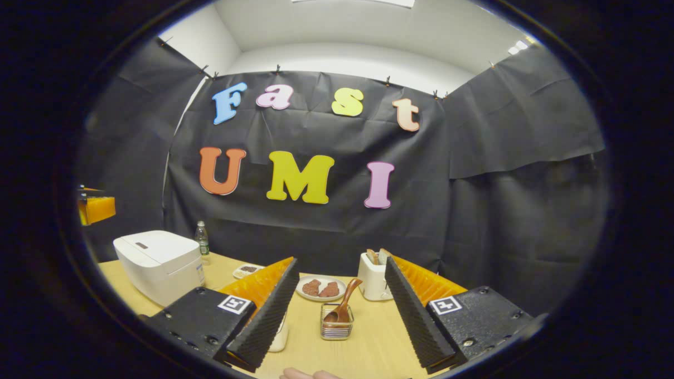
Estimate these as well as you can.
Query: What's the range from the camera to the spot at (435, 155), in inches?
Result: 41.9 inches
Query: distance between the spot at (274, 186) and the spot at (327, 166), in inches?
Result: 12.6 inches
Query: does the camera sit more than 24 inches from the spot at (466, 106)
Answer yes or no.
Result: Yes
Query: how far between the spot at (316, 111) and the spot at (426, 246)
In inches, please.
Result: 46.4 inches
Query: Tell me the distance from the camera to the spot at (302, 199). In inches, please.
Result: 38.6 inches
Query: What's the straight distance from the spot at (466, 106) over to the spot at (302, 199), in inches?
Result: 51.8 inches
Query: Give me the range from the camera to the spot at (327, 166). In inches, please.
Result: 39.6 inches
Query: What's the camera's distance to the spot at (426, 246), in inches?
Result: 38.4 inches
